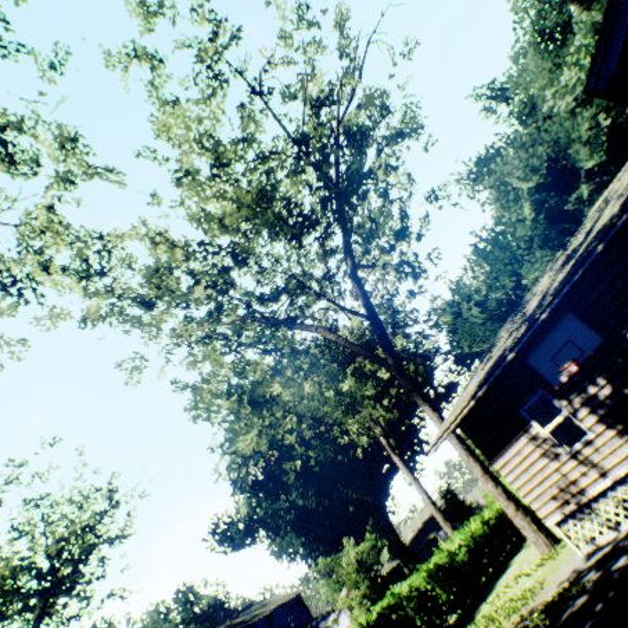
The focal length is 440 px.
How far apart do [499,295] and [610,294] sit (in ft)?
158

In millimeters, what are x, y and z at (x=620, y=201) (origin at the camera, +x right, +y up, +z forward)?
(6299, 2291, 8897)

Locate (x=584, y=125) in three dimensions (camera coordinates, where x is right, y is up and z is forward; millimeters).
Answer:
(16361, 11337, 26528)

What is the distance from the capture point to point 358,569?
20.1 m

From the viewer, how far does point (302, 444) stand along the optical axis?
1745 inches

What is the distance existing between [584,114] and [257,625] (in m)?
50.5

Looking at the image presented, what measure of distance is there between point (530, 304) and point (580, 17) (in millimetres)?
32709

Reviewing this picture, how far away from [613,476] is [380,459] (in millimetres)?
40142

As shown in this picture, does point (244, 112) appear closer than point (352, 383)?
Yes

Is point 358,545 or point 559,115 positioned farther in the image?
point 358,545

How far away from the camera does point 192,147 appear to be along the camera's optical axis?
1868 centimetres

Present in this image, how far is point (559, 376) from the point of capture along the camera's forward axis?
10.3 metres

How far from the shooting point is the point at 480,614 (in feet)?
46.7

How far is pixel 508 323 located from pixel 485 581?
1302 cm

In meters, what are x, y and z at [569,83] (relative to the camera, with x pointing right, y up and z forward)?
(15.94, 14.29, 27.56)

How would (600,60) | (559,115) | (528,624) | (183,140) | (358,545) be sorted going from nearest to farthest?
1. (600,60)
2. (528,624)
3. (183,140)
4. (559,115)
5. (358,545)

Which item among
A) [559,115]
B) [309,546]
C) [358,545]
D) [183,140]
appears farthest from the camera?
[358,545]

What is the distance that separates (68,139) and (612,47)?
47.8 feet

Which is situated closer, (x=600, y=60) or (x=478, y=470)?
(x=600, y=60)

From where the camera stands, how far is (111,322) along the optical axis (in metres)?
20.8

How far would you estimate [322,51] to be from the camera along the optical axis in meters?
18.4

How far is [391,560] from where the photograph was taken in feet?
202

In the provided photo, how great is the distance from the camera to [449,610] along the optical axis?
16.7 m
